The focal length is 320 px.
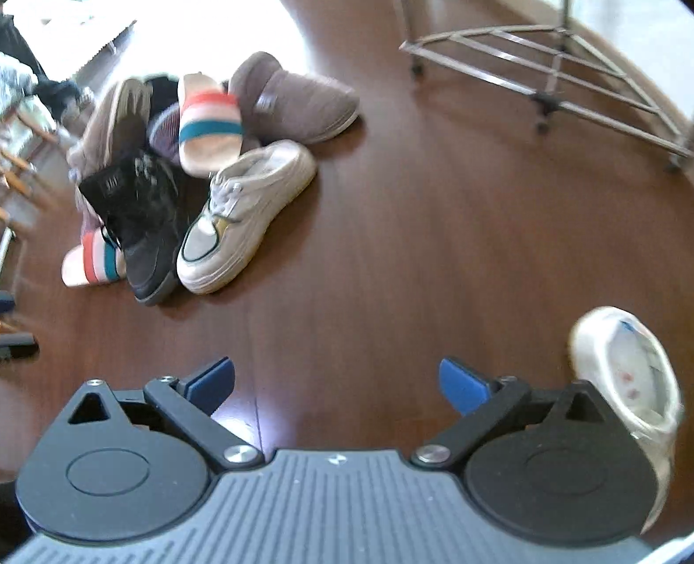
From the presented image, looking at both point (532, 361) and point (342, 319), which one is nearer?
point (532, 361)

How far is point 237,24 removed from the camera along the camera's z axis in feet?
2.96

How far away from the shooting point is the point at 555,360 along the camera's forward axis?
0.29m

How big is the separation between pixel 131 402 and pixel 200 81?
54.0cm

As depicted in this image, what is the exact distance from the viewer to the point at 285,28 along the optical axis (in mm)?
752

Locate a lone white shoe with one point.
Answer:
(627,374)

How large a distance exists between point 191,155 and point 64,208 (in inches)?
28.94

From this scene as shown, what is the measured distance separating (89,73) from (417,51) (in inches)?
108.24

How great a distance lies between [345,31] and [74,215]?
867 millimetres

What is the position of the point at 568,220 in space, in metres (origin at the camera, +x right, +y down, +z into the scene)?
(0.279, -0.077, 0.343)

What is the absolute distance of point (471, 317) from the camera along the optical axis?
33.4 centimetres

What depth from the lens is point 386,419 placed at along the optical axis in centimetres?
31.5

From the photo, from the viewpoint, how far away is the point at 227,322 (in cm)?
40.5

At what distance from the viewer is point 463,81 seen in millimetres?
482

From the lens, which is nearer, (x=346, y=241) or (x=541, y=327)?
(x=541, y=327)

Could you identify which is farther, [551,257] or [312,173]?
[312,173]

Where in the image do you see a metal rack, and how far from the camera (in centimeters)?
(544, 71), 44.1 centimeters

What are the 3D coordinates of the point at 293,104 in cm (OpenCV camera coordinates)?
(-7.7, -26.0, 43.0)

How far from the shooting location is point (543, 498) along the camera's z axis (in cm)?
4.1
